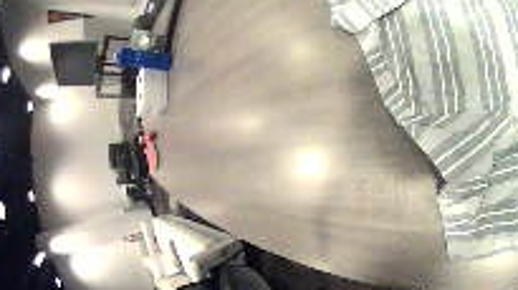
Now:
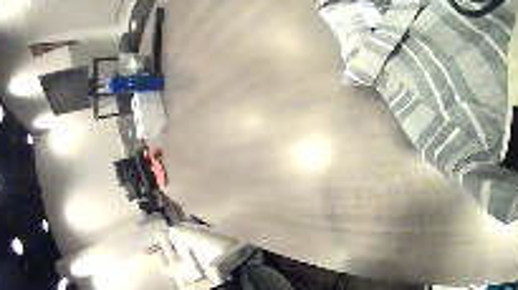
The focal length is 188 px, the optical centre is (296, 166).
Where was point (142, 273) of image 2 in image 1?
[121, 260]
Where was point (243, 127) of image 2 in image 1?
[243, 116]
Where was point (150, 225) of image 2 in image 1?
[135, 213]
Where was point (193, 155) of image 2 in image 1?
[188, 140]
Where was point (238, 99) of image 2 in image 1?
[243, 85]
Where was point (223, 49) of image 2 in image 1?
[236, 35]
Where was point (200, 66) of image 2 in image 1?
[210, 51]
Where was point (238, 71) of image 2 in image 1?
[247, 57]
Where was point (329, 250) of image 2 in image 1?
[317, 252]
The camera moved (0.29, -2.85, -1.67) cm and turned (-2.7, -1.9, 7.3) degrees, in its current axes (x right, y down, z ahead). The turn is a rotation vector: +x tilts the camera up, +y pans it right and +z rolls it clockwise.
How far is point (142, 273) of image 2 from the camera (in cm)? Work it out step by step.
Match in image 1: (121, 260)
Lens distortion: too large to triangulate
Estimated depth ≈ 314.2 cm
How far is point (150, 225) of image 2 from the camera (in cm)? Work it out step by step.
Match in image 1: (135, 213)
Lens distortion: too large to triangulate
Estimated depth ≈ 367.9 cm
